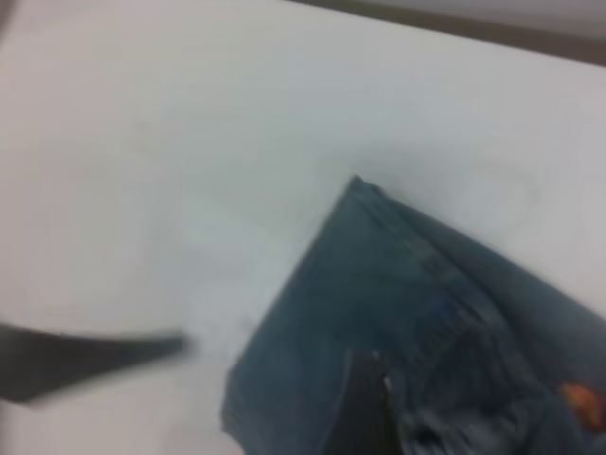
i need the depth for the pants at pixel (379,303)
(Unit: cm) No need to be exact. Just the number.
39
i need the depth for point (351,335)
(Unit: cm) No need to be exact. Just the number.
40
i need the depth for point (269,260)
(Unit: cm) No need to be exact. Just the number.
46
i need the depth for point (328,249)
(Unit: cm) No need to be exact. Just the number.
43
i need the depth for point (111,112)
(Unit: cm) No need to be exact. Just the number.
63
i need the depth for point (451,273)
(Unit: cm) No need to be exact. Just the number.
37
